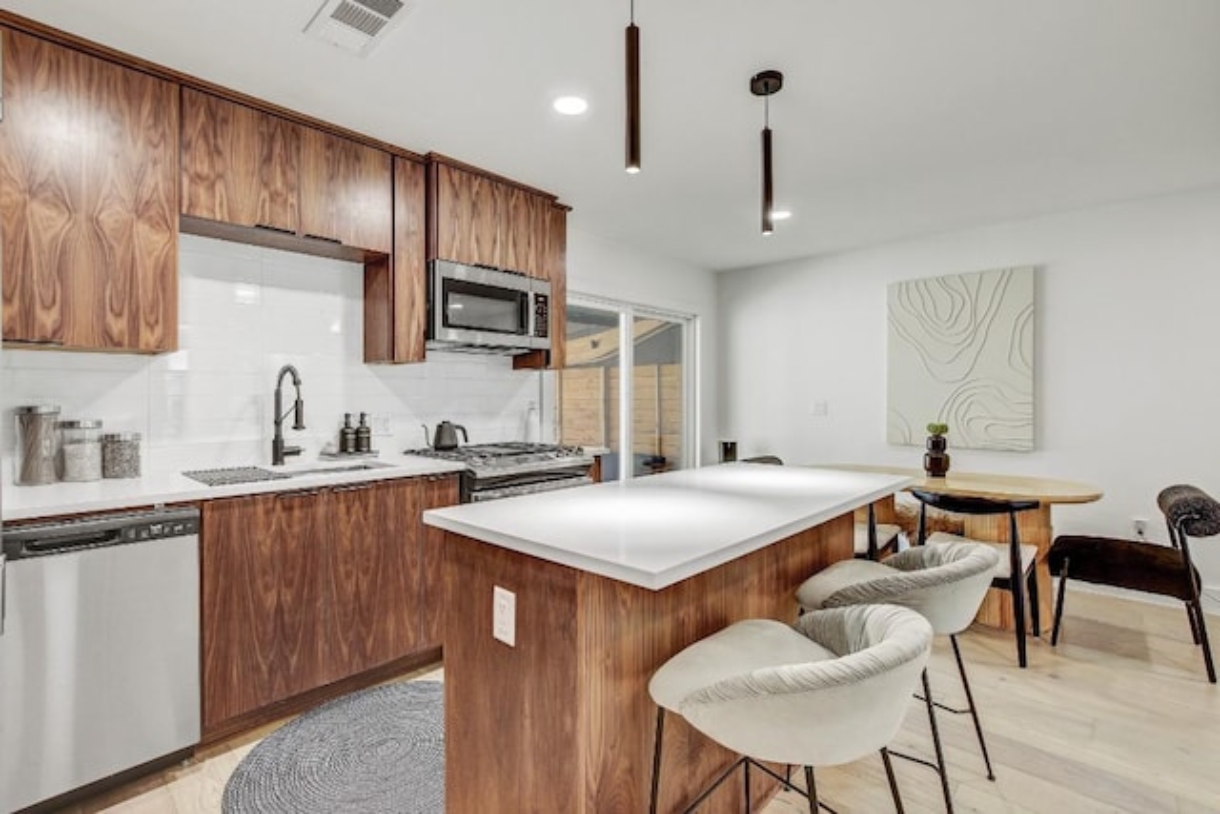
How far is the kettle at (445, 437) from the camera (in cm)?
345.3
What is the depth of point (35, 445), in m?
2.209
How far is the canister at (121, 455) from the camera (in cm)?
235.9
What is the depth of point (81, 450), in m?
2.281
